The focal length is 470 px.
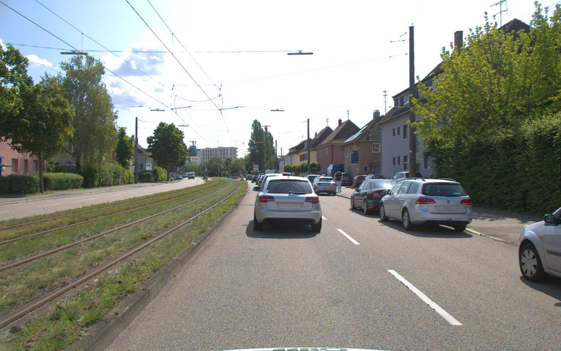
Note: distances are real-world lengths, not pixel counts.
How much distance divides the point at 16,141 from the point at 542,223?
43642 millimetres

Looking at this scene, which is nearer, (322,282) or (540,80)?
(322,282)

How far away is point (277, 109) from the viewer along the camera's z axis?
56.9m

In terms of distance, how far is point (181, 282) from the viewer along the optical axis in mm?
6603

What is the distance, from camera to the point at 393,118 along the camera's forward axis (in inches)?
1855

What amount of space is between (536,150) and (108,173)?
183ft

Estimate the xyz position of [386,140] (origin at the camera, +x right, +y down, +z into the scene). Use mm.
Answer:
(10705, -3225, 50031)

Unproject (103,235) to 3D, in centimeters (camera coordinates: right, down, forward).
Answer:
(-405, 134, 1052)

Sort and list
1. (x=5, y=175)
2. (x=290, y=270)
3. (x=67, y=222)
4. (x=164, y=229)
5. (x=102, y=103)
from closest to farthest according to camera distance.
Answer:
(x=290, y=270) < (x=164, y=229) < (x=67, y=222) < (x=5, y=175) < (x=102, y=103)

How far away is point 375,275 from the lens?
23.9 ft

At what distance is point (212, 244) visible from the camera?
1016cm

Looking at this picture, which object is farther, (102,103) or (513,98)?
(102,103)

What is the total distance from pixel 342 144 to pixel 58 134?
134 ft

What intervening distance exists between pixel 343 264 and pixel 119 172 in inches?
2562

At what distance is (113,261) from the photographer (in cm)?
739

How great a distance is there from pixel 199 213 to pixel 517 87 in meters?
15.6

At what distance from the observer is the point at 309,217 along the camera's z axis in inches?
461

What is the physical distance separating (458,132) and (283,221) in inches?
574

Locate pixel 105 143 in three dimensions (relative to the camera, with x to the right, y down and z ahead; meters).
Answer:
(-21.66, -3.37, 56.97)

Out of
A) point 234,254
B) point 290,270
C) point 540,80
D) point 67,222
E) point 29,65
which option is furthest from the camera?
point 29,65

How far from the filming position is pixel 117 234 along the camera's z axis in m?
10.7

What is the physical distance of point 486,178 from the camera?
20.8m

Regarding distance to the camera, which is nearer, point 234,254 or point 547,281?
point 547,281
